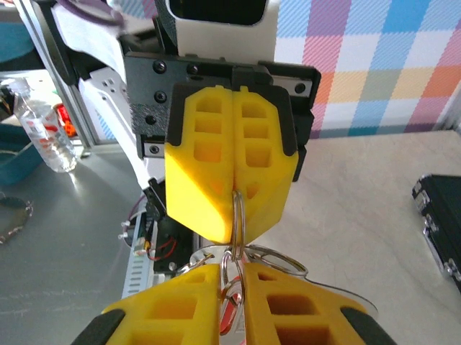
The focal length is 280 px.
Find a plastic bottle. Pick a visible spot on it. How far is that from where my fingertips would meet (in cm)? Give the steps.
Where the fingertips would meet: pixel (231, 280), depth ≈ 9.3 cm
Plastic bottle: pixel (36, 114), depth ≈ 59.0 cm
Ahead = object depth − fingertip depth = 59.0 − 9.3 = 49.7 cm
Right of the fingertips ≈ -40.3 cm
Down from the fingertips ≈ -15.9 cm
Distance = √(ahead² + right² + down²) = √(49.7² + (-40.3)² + (-15.9)²) = 65.9 cm
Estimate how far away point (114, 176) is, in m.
0.68
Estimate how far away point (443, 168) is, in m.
0.68
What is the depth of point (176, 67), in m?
0.14
